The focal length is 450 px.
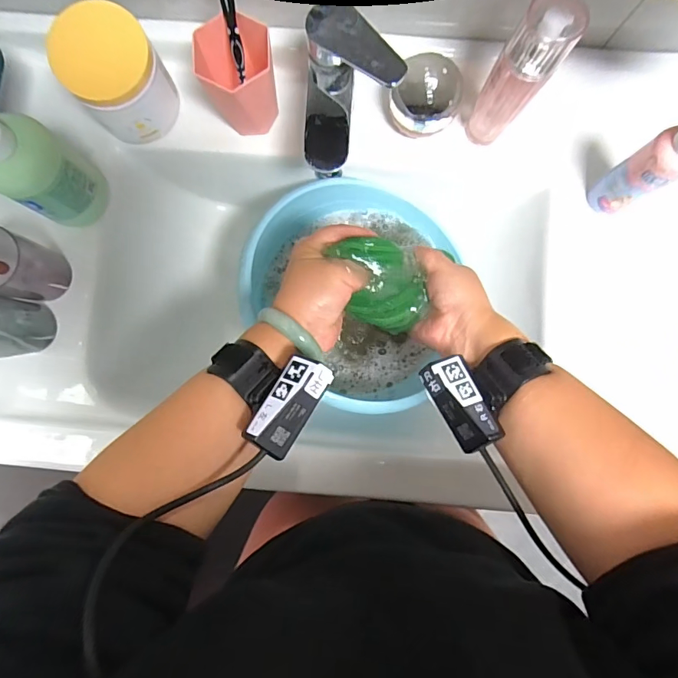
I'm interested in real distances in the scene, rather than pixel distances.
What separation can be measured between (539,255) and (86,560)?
48.2 centimetres

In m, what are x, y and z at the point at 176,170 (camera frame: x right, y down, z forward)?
(-0.204, -0.210, 0.549)

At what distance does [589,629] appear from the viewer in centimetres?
23.9

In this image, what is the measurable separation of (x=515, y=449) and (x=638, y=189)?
0.27 metres

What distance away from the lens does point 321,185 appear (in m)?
0.51

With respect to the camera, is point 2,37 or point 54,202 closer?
point 54,202

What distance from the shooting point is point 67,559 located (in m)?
0.23

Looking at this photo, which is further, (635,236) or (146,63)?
(635,236)

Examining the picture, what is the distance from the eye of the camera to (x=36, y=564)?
22.3 centimetres

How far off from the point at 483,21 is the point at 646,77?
0.18 m

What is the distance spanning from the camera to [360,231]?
0.38m

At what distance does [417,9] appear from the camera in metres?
0.45

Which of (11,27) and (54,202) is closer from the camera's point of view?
(54,202)

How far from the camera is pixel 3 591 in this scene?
21.2cm

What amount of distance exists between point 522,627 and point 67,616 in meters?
0.23

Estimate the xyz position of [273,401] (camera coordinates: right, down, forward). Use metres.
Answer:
(-0.045, 0.043, 0.304)

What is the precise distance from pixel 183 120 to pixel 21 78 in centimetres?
19.0

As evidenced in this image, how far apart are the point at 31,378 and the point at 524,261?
21.84 inches

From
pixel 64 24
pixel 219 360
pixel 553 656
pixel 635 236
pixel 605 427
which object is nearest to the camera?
pixel 553 656

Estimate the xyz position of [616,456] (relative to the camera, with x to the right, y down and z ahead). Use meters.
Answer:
(0.170, 0.072, 0.279)

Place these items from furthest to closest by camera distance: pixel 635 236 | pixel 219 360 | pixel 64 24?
1. pixel 635 236
2. pixel 64 24
3. pixel 219 360

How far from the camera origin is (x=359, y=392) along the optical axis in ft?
1.78

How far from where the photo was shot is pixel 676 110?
18.87 inches
